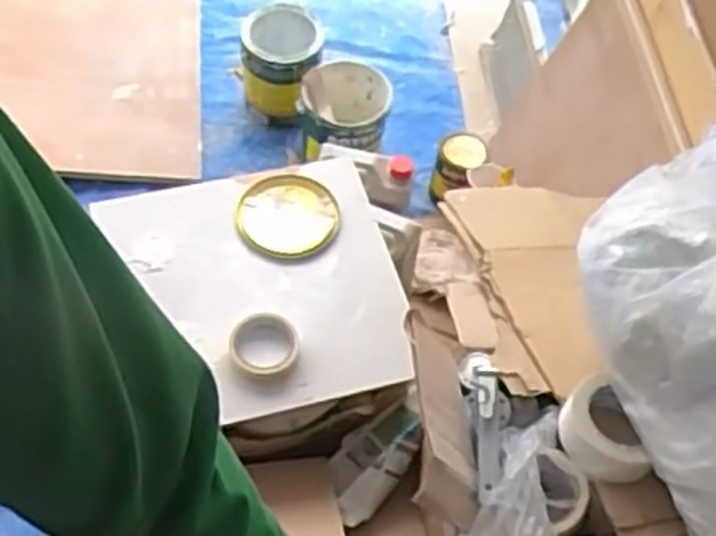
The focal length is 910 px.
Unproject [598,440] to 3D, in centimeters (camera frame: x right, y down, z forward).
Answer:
(25.6, 18.4, 97.1)

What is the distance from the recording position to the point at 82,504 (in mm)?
363

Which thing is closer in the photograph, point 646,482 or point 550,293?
point 646,482

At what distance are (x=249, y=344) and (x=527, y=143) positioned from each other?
81.6 centimetres

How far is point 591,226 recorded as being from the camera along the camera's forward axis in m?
0.96

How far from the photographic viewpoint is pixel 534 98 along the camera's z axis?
1791mm

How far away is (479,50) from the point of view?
2197mm

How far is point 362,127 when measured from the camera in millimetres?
1786

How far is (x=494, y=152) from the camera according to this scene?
1861mm

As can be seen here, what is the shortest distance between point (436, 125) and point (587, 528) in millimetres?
1206

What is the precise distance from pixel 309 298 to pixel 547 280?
34.1 centimetres

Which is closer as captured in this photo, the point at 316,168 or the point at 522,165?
the point at 316,168

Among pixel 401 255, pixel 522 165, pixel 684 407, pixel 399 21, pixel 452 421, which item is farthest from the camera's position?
pixel 399 21

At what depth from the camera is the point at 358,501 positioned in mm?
1252

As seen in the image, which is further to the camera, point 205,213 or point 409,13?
point 409,13

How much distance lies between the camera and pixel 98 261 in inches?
13.70

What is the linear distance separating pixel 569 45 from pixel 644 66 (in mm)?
198

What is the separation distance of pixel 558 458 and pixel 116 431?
742 millimetres

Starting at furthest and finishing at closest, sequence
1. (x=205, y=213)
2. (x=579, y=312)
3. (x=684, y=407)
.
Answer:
(x=205, y=213), (x=579, y=312), (x=684, y=407)

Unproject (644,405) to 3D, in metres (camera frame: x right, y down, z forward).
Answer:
(0.296, 0.142, 0.942)

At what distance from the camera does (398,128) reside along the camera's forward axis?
6.637 ft

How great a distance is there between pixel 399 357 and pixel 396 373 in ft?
0.07

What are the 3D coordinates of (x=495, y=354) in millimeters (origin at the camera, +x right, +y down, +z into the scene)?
(169, 106, 1117)
